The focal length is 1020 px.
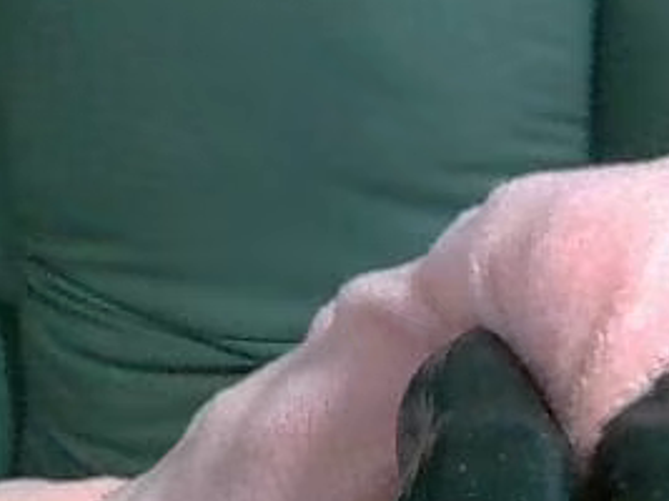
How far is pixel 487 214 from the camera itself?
0.356 feet

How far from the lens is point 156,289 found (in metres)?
0.875

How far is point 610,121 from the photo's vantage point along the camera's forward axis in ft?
2.659

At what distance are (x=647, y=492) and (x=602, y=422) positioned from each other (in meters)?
0.012

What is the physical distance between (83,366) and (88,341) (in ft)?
0.073

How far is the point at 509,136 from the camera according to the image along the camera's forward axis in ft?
2.637

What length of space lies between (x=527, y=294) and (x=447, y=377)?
1.3 centimetres

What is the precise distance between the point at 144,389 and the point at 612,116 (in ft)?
1.476

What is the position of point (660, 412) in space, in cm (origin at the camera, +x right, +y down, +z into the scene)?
(2.5, 1.3, 7.6)

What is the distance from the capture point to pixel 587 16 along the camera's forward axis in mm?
797

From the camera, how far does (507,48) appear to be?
791mm

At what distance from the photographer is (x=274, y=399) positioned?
0.131 meters

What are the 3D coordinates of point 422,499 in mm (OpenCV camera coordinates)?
(6, 17, 68)

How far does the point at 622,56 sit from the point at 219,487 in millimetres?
725

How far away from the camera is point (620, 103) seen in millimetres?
799

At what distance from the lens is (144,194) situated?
0.865m

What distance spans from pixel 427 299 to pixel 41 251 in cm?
86.5

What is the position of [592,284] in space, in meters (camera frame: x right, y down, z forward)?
(0.023, 0.003, 0.089)
